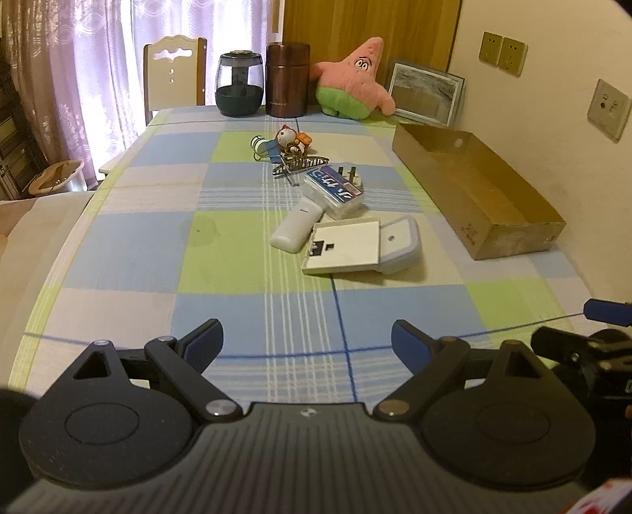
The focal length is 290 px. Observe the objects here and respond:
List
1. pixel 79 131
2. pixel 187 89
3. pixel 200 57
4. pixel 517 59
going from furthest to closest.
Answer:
pixel 79 131 → pixel 187 89 → pixel 200 57 → pixel 517 59

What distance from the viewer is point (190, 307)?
29.3 centimetres

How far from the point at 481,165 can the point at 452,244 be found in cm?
32.2

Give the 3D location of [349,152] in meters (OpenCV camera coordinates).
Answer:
(0.083, -0.199, 0.572)

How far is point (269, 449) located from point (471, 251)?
414 mm

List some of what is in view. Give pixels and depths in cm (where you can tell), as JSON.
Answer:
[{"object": "white remote-like stick", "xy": [296, 229], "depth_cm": 37.5}, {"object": "grey-white plug adapter", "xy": [357, 179], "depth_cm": 46.3}, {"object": "brown canister", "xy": [287, 81], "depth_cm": 62.9}, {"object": "pink star plush", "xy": [356, 85], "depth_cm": 62.6}, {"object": "blue-labelled clear case", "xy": [334, 190]}, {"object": "white wall plate", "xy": [346, 253], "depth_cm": 34.4}]

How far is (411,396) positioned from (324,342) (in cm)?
22.3

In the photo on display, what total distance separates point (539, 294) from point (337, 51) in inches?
28.94

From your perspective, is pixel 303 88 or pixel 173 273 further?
pixel 303 88

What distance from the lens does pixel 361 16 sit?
59.5 cm

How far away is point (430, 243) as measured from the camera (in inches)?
15.54

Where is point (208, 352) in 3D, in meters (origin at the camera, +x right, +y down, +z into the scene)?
(-0.045, 0.045, 0.123)

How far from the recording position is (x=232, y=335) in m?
0.277

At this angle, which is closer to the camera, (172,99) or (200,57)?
(200,57)

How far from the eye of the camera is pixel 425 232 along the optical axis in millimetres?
411

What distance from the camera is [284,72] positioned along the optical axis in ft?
2.008

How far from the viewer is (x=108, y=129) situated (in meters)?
1.391

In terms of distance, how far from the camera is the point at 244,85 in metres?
0.646
